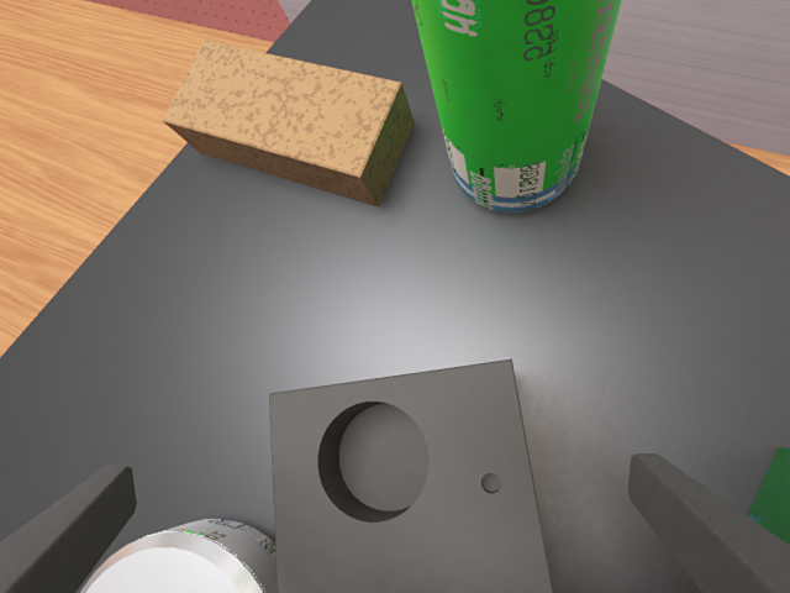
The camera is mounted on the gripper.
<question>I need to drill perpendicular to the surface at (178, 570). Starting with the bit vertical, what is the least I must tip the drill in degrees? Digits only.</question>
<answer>0</answer>
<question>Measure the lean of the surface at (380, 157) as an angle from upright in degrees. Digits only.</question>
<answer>0</answer>
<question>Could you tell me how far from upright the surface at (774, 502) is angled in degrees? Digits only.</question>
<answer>0</answer>
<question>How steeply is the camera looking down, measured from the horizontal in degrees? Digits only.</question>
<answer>71</answer>
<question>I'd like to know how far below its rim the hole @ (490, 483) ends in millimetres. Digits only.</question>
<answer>4</answer>
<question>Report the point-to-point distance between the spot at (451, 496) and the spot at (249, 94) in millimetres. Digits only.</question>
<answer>180</answer>
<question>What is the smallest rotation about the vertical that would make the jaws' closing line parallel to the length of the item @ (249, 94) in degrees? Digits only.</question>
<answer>24</answer>
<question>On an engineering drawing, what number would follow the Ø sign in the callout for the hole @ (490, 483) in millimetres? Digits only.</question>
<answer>6</answer>
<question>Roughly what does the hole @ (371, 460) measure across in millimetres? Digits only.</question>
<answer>36</answer>
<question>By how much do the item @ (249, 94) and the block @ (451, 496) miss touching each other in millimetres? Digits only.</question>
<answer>79</answer>
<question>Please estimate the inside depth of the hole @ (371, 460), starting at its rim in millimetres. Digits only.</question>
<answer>21</answer>
